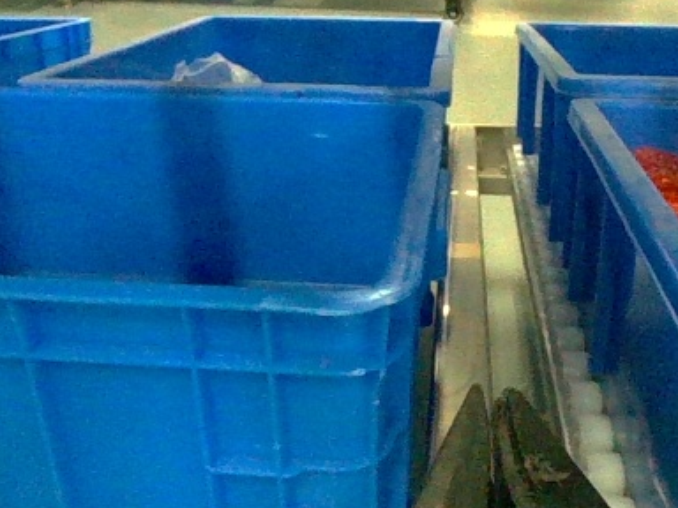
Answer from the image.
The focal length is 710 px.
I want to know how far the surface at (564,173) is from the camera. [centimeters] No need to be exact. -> 59 cm
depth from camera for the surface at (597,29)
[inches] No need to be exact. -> 37 in
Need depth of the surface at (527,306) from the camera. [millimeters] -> 671 mm
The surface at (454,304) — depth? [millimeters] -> 561 mm
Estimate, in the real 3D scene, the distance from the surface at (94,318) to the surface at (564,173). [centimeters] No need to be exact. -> 43 cm
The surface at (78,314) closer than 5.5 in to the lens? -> no
